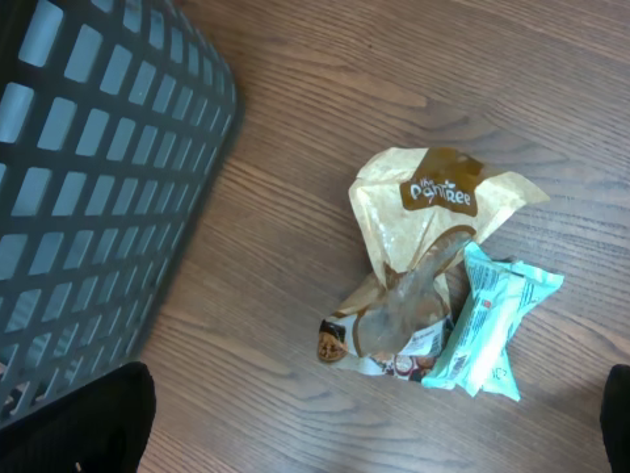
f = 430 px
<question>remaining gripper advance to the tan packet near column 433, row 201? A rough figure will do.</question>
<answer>22 centimetres along the approach axis.</answer>
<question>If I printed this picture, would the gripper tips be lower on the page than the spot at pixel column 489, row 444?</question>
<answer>No.</answer>
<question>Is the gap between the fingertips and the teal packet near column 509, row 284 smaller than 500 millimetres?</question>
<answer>Yes</answer>
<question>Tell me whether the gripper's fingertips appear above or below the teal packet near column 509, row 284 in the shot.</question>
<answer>In the shot, the gripper's fingertips are below the teal packet near column 509, row 284.</answer>
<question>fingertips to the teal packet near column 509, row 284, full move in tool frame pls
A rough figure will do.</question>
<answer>Move 11 centimetres to the right, 11 centimetres down and 21 centimetres forward.</answer>
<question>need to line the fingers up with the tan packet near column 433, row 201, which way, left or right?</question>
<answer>It's right for the tan packet near column 433, row 201.</answer>
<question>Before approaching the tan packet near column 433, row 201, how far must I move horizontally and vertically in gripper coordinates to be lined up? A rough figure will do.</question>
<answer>The sideways and vertical offset from the gripper's axis to the tan packet near column 433, row 201 is 4 centimetres to the right and 4 centimetres down.</answer>
